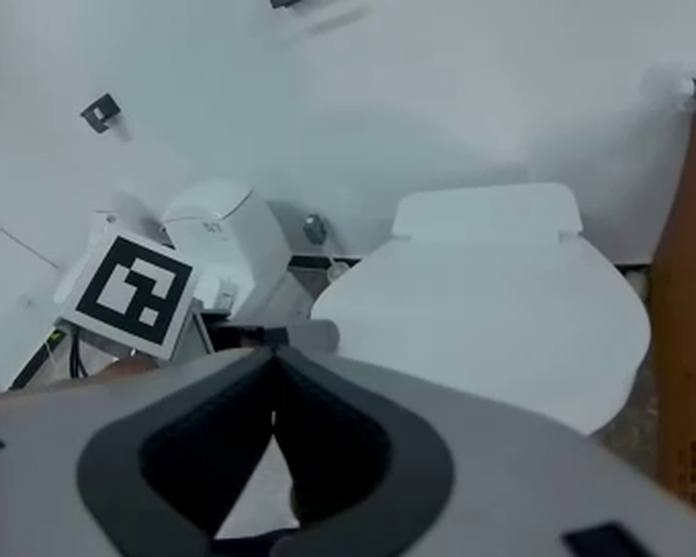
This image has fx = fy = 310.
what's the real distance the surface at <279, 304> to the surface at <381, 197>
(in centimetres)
54.9 centimetres
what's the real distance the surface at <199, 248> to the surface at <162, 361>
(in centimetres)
94.2 centimetres
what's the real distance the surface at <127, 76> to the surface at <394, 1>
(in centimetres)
102.5 centimetres
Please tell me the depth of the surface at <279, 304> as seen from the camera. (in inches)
46.2 inches
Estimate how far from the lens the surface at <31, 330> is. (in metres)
1.535 metres
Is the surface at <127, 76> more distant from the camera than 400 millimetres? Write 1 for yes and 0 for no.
1
